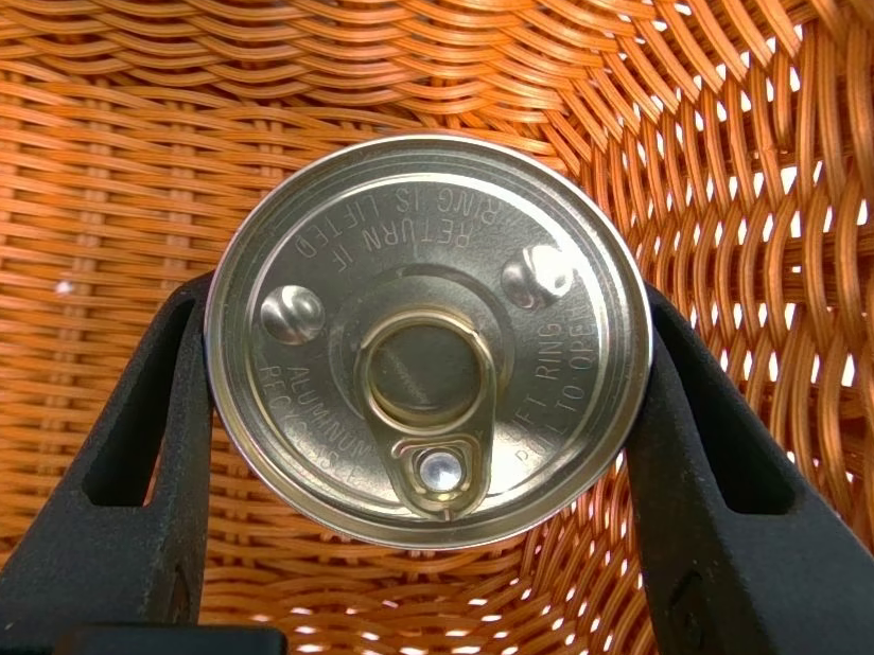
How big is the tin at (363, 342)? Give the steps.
Physical size ≈ 6.6 cm
Opposite edges: (207, 342), (650, 342)
Apparent size = 650 − 207 = 443 px
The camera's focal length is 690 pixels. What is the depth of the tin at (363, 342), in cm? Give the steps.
Depth = focal length × physical size ÷ apparent size = 690 × 6.6 ÷ 443 = 10.3 cm
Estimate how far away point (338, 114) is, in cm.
17.7
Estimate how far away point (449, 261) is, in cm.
10.0
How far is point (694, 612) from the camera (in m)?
0.082
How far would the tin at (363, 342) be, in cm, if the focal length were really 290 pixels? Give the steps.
Depth = focal length × physical size ÷ apparent size = 290 × 6.6 ÷ 443 = 4.3 cm
